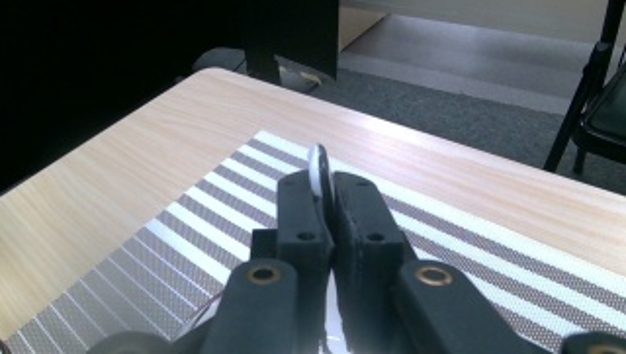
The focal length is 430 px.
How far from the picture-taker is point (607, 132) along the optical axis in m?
0.73

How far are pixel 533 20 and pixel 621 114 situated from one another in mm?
715

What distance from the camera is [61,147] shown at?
1285mm

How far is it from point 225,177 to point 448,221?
0.630ft

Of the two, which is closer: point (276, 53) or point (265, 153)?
point (265, 153)

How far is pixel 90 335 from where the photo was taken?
27.7 cm

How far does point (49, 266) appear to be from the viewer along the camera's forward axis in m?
0.33

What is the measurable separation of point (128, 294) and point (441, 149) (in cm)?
28.0

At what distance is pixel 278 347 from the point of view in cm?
5.4

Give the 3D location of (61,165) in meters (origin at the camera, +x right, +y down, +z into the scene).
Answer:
(-0.261, -0.012, 0.423)

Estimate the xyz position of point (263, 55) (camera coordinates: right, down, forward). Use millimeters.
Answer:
(-191, -459, 1603)

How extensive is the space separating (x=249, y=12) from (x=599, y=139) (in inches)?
45.38

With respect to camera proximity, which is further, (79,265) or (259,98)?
(259,98)

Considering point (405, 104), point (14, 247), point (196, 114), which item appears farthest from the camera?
point (405, 104)

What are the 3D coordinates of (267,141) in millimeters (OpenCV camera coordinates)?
(-45, -34, 412)

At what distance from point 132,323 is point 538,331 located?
25.6 cm

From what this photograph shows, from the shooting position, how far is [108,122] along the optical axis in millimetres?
1391

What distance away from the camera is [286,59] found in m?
1.57

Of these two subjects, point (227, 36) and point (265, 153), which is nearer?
point (265, 153)

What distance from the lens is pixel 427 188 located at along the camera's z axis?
1.135 feet

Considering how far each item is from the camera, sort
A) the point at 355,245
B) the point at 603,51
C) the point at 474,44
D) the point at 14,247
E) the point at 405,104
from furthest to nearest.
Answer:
1. the point at 474,44
2. the point at 405,104
3. the point at 603,51
4. the point at 14,247
5. the point at 355,245

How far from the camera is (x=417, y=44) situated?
1889 mm

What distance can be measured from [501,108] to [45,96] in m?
1.45
